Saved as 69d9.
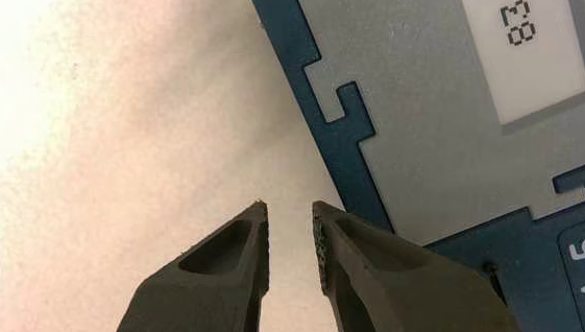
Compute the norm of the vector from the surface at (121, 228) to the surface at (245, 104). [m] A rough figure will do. about 0.09 metres
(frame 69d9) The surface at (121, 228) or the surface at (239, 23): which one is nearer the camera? the surface at (239, 23)
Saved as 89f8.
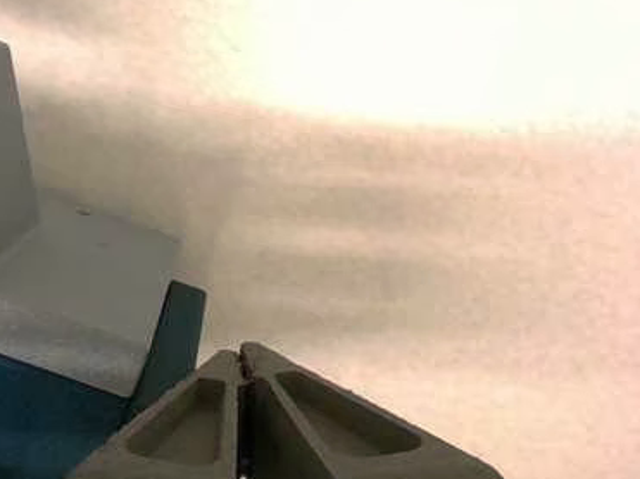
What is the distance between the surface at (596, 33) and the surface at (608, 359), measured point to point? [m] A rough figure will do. about 0.09 metres
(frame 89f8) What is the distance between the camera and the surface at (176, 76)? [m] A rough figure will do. about 0.19 metres
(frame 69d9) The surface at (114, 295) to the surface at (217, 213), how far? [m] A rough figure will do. about 0.07 metres
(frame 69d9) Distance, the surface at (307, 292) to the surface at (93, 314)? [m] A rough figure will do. about 0.11 metres
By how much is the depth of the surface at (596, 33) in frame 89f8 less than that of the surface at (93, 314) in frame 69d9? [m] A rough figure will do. 0.04 metres
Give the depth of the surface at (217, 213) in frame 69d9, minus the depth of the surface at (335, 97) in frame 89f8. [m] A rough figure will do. 0.03 metres
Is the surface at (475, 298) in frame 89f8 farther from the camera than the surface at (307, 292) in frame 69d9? no
